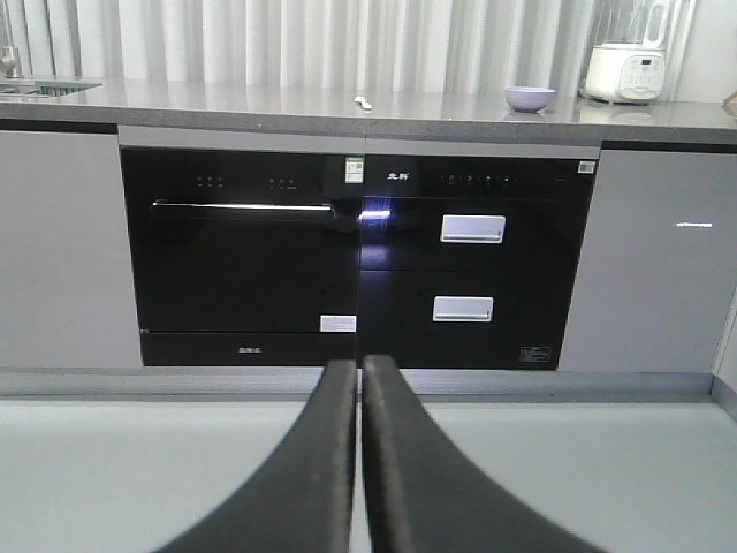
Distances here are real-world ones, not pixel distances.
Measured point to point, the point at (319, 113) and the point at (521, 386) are 1.0 m apart.
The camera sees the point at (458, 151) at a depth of 1.4 m.
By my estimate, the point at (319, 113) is 1.4 m from the camera.
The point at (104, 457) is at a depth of 1.4 m.
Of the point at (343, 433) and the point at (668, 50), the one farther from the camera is the point at (668, 50).
